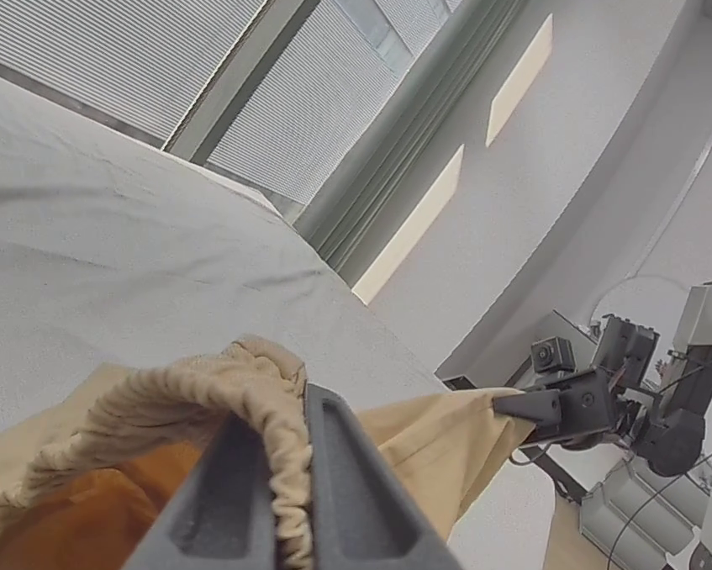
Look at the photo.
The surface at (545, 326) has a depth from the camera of 93.6 in.
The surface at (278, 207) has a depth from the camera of 77.3 in.
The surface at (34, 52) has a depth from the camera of 35.1 in.
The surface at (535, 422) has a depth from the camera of 13.6 in.
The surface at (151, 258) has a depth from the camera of 27.9 in.
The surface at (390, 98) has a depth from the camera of 75.3 in.
